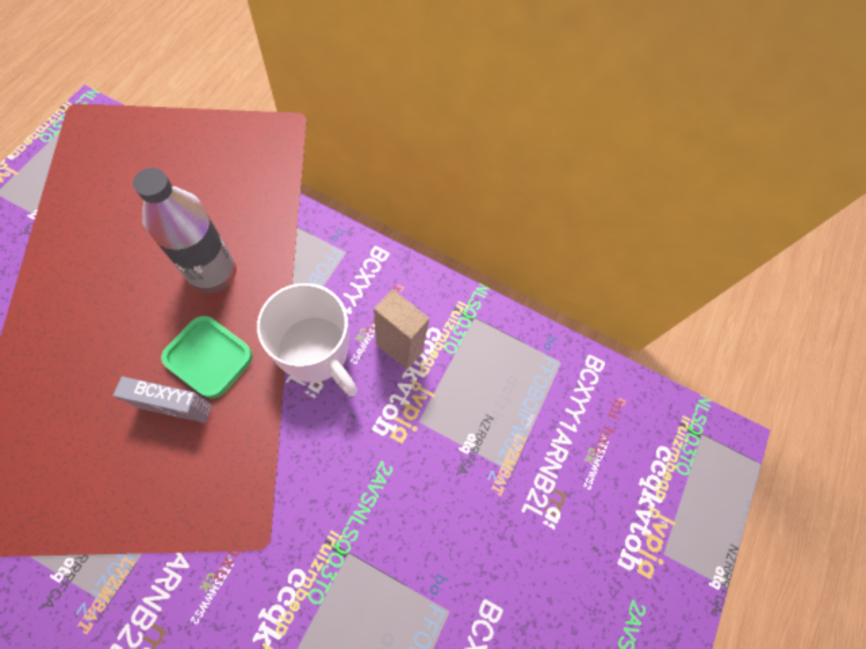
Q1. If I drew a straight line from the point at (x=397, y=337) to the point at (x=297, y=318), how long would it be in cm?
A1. 14.4

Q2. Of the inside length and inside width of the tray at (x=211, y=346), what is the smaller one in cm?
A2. 6.2

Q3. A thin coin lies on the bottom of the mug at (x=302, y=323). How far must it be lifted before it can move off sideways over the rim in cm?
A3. 8.2

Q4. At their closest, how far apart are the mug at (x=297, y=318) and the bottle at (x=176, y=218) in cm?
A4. 8.9

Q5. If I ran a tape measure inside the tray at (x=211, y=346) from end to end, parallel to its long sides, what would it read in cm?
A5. 7.2

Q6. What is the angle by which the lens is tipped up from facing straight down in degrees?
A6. 21

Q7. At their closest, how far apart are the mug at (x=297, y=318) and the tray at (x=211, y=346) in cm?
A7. 2.8

